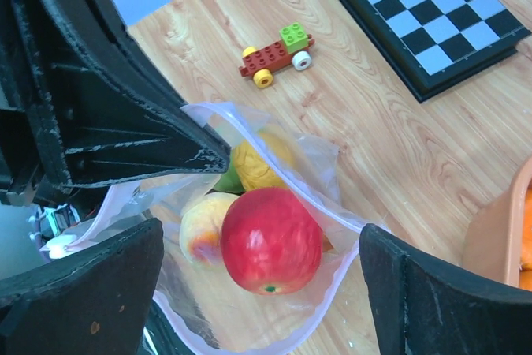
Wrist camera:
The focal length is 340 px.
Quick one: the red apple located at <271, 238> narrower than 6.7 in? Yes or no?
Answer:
yes
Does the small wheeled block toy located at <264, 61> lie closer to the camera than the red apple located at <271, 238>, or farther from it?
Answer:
farther
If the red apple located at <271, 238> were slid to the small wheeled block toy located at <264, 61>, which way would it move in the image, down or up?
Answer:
up
